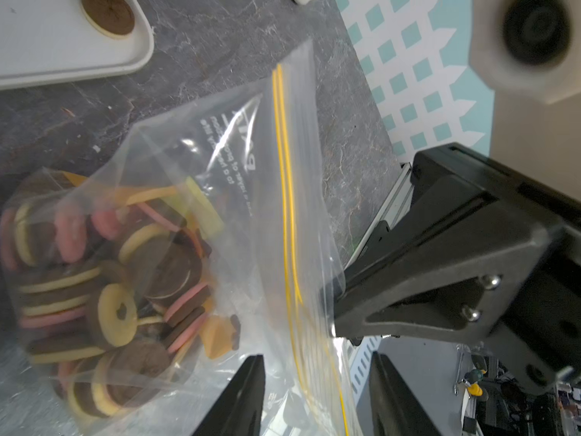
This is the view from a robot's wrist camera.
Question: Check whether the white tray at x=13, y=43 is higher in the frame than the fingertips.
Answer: yes

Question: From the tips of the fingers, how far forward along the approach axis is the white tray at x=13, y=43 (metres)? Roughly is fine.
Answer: 0.12

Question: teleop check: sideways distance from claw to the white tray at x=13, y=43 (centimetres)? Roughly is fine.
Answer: left 18

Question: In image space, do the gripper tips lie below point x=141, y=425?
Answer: no

